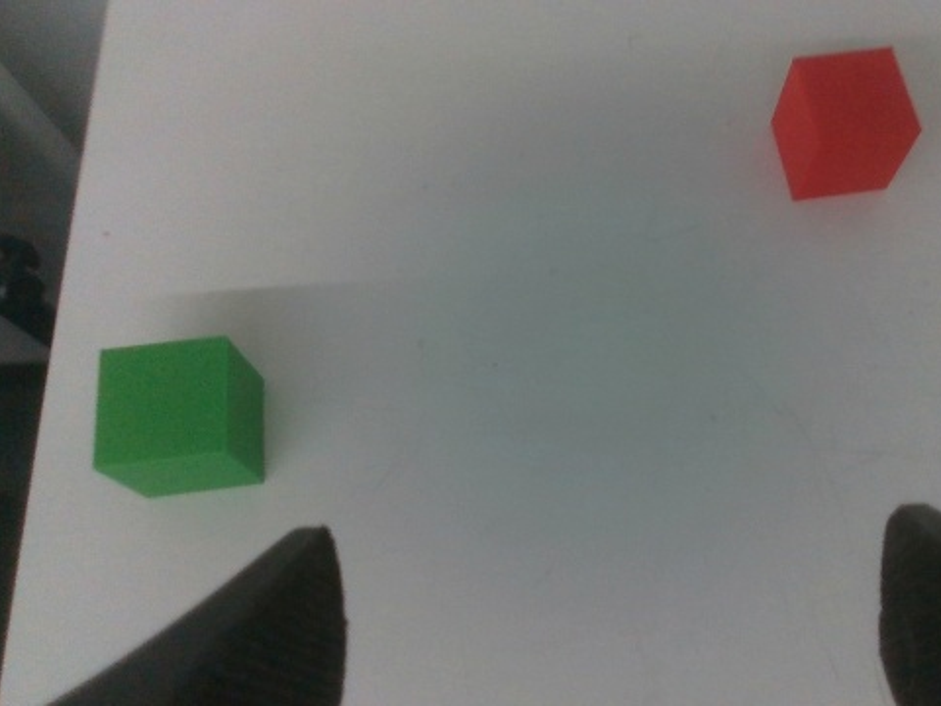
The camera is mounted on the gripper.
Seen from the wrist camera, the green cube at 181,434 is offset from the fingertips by 6.4 in to the left.
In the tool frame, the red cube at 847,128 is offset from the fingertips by 4.6 in to the right, 0.6 in up and 12.7 in forward.
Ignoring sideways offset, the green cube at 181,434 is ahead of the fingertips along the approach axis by 8.2 in.
